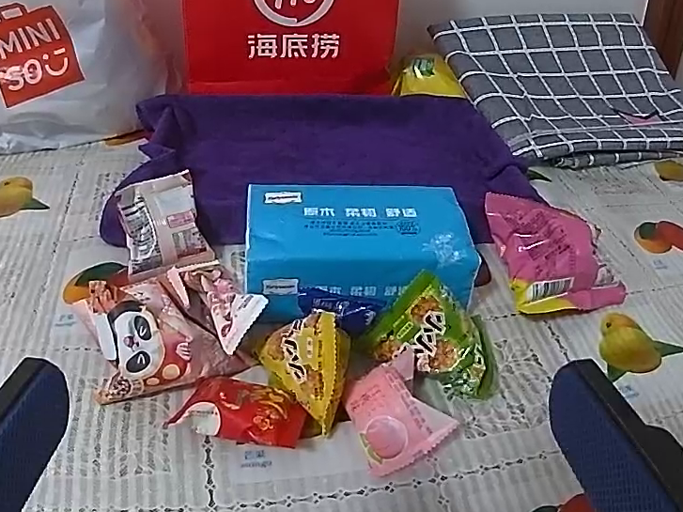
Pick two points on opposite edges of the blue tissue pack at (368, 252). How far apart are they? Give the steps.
Actual size ≈ 15.2 cm
Edges: (246, 252), (477, 252)
Size in pixels = 477 − 246 = 231 px
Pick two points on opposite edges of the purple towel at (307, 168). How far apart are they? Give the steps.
Actual size ≈ 34.6 cm
Edges: (138, 168), (524, 170)
Size in pixels = √((524 − 138)² + (170 − 168)²) = 386 px
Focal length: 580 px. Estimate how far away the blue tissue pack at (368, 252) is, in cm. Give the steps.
Distance = focal length × actual size / size in pixels = 580 × 15.2 / 231 = 38.2 cm
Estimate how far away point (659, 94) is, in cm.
67.6
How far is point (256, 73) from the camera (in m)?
0.607
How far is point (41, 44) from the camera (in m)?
0.511
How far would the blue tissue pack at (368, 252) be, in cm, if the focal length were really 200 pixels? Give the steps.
Distance = focal length × actual size / size in pixels = 200 × 15.2 / 231 = 13.2 cm
